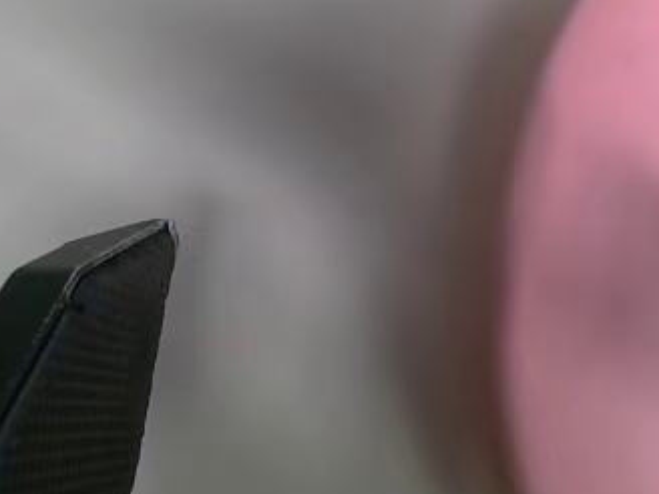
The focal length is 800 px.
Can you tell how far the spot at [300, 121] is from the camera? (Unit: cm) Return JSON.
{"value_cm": 14.3}
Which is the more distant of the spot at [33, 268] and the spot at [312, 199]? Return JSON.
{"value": "spot at [312, 199]"}
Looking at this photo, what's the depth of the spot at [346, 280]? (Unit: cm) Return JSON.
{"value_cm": 13.8}
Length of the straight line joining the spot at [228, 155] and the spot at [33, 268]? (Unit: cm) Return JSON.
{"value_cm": 6.5}
